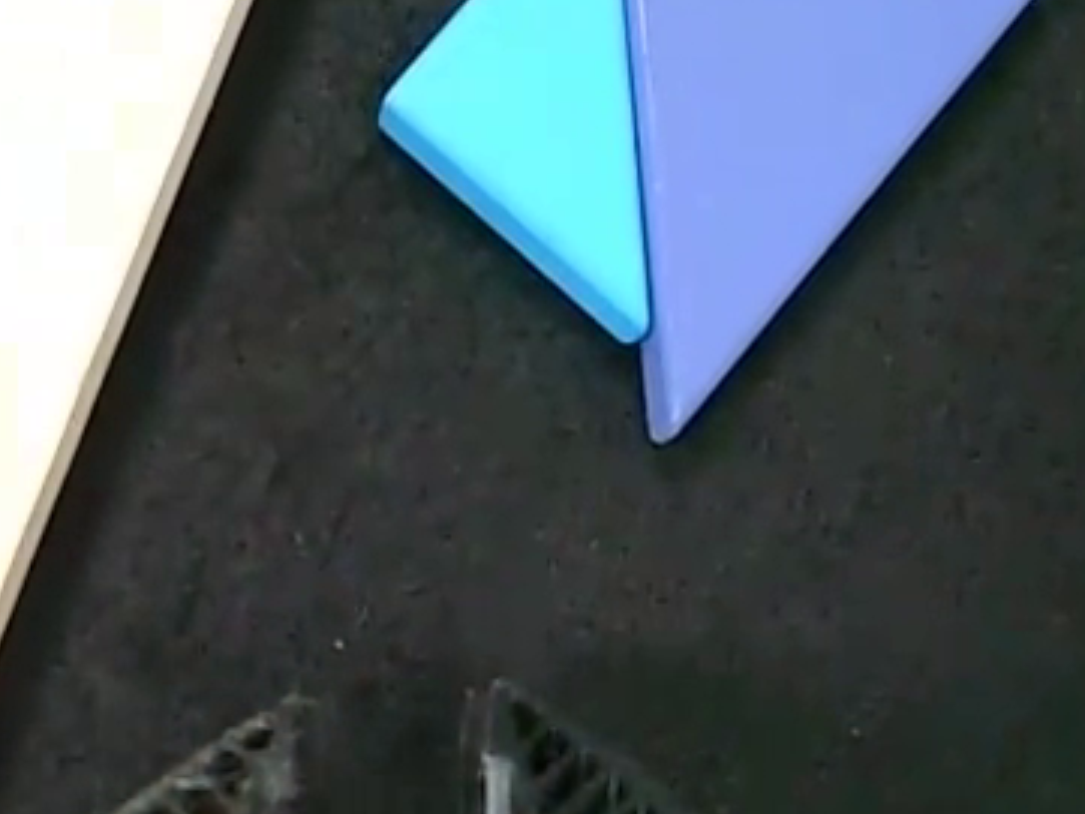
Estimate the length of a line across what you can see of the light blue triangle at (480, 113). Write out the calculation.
True span ≈ 2.6 cm
Edge pixels: (379, 122), (631, 101)
Apparent span = √((631 − 379)² + (122 − 101)²) = 253 px
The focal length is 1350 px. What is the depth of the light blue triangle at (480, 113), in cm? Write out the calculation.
Depth = focal length × true span / apparent span = 1350 × 2.6 / 253 = 13.9 cm
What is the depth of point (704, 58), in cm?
14.0
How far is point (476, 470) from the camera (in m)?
0.144
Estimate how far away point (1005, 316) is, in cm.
15.3
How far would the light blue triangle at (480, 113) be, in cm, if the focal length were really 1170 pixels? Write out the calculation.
Depth = focal length × true span / apparent span = 1170 × 2.6 / 253 = 12.0 cm
